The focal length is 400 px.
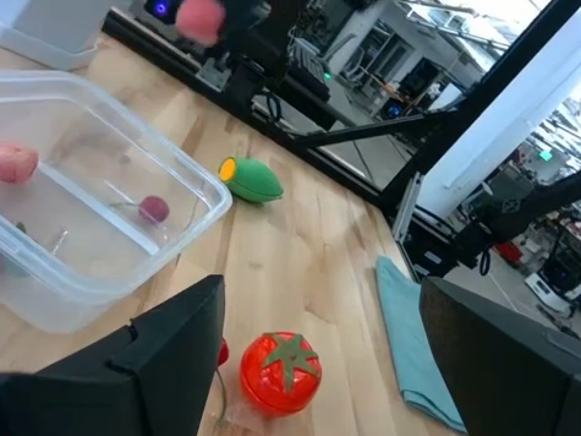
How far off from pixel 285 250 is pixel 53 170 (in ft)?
0.817

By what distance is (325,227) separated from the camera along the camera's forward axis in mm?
594

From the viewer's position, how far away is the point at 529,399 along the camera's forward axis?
0.066 metres

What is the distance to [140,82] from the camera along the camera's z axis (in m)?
0.581

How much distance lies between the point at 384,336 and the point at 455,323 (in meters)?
0.393

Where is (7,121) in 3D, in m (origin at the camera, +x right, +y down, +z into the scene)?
(-0.201, -0.068, 0.278)

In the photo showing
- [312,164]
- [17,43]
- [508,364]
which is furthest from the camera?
[312,164]

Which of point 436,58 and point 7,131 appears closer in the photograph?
point 7,131

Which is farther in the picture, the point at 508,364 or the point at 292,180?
the point at 292,180

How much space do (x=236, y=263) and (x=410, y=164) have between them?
0.520 m

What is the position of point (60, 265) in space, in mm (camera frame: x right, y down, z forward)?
(-110, 23, 187)

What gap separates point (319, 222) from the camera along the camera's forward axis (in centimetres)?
59.0

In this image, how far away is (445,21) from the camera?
402.1cm

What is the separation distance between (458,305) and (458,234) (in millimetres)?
908

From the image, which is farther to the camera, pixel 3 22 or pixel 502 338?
pixel 3 22

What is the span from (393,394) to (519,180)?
14.307 feet

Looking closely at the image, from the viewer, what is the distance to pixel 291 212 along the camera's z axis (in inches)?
22.02

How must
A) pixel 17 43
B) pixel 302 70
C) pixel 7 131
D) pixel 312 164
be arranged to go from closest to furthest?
pixel 7 131 < pixel 17 43 < pixel 312 164 < pixel 302 70

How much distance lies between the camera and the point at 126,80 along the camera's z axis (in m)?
0.554

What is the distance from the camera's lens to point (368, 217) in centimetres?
74.9

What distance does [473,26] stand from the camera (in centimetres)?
396.1

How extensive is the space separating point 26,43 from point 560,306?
4.482 metres

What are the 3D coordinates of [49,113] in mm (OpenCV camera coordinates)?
(-190, -82, 309)
